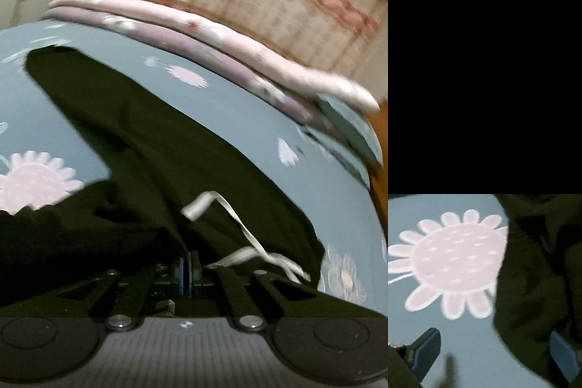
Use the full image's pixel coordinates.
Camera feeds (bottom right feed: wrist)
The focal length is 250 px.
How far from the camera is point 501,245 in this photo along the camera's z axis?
0.829 ft

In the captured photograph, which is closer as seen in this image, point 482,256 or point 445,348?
point 445,348

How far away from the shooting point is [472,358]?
0.19 metres

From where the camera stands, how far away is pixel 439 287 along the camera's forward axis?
21.9 cm

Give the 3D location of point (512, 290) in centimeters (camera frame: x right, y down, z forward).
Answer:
(2.3, -0.1, 21.0)

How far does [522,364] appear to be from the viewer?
0.609ft

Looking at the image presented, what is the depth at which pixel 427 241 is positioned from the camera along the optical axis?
24.7 cm

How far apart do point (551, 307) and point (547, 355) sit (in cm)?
3.9

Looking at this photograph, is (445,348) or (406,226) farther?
(406,226)

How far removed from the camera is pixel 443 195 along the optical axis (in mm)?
289

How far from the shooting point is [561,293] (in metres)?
0.20

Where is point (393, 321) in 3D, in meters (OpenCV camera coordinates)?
(-0.075, 0.026, 0.197)

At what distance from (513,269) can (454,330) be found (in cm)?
7.5

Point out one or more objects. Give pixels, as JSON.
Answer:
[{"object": "black trousers", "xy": [566, 222]}]

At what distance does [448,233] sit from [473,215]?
0.04 m

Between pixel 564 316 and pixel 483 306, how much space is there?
0.222 ft

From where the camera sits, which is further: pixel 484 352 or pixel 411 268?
pixel 411 268

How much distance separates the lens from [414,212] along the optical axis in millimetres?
269
